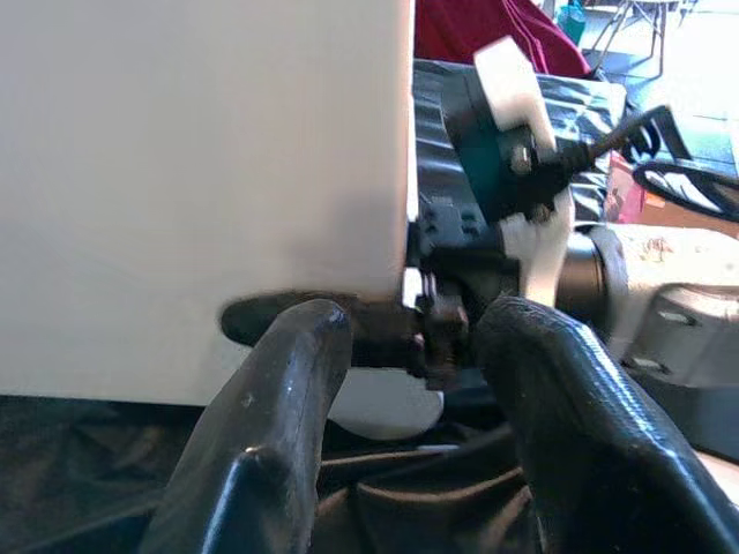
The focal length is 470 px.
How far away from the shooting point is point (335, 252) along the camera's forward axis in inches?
6.05

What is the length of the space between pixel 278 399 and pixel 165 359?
5.86 inches

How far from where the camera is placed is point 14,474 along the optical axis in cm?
19.6

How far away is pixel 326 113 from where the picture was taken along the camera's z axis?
0.126 meters

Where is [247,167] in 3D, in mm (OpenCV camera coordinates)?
(-37, -32, 136)

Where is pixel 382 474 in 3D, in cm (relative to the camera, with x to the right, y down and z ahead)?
(0.3, 8.7, 20.3)

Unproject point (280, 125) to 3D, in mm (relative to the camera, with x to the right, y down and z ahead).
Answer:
(-26, -41, 128)

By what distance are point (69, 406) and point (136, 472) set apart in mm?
52

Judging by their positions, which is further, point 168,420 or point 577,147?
point 168,420

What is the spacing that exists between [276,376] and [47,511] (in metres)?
0.188

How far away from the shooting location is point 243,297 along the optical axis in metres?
0.165

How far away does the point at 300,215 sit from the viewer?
0.476ft

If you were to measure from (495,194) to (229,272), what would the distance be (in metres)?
0.094

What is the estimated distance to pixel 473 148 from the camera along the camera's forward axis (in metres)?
0.146

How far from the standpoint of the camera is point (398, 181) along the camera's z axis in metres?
0.139

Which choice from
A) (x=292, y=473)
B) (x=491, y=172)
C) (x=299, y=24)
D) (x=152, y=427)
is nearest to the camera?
(x=292, y=473)

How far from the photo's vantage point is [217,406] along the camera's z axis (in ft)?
0.212

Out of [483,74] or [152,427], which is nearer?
[483,74]

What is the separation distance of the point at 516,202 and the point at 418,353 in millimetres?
60

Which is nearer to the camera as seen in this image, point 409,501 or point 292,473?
point 292,473

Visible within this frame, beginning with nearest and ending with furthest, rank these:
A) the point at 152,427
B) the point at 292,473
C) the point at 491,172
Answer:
1. the point at 292,473
2. the point at 491,172
3. the point at 152,427

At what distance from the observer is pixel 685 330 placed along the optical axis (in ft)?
0.572

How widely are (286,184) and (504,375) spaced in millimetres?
85
